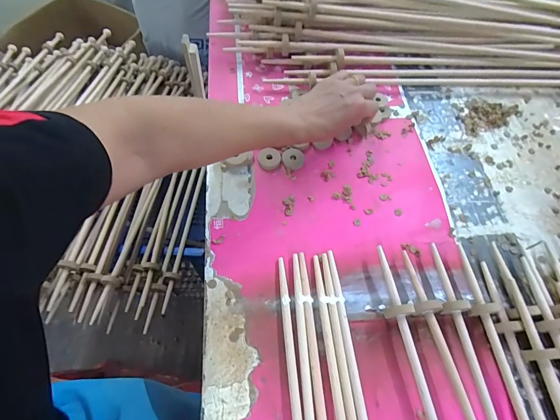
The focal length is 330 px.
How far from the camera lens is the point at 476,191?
502mm

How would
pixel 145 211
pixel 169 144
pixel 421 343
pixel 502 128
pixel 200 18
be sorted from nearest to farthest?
pixel 169 144 < pixel 421 343 < pixel 502 128 < pixel 145 211 < pixel 200 18

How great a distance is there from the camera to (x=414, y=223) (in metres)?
0.468

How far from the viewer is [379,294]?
41.5 cm

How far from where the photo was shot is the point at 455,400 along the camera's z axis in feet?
1.204

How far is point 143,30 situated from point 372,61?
0.672 metres

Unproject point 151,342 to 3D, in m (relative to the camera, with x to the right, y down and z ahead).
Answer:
(-0.381, 0.393, 0.964)

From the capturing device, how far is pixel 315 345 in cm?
38.1

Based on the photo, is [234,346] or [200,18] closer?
[234,346]

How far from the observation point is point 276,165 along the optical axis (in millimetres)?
494

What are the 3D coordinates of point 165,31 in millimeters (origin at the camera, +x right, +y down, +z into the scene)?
(-309, -481, 877)

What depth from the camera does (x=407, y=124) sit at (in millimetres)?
548

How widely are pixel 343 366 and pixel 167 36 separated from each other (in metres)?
0.920

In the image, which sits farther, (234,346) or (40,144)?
(234,346)

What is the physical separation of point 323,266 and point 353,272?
0.041m

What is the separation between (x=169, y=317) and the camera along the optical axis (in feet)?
3.297

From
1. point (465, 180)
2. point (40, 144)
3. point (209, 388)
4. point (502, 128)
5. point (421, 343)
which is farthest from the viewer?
point (502, 128)

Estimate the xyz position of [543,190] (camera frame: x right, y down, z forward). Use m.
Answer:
(0.413, -0.031, 0.510)

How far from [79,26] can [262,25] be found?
3.422 feet

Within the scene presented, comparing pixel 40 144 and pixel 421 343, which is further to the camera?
pixel 421 343

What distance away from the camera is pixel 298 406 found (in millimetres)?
350

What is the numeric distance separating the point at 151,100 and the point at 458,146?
1.576 feet

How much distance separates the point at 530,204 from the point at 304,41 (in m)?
0.449
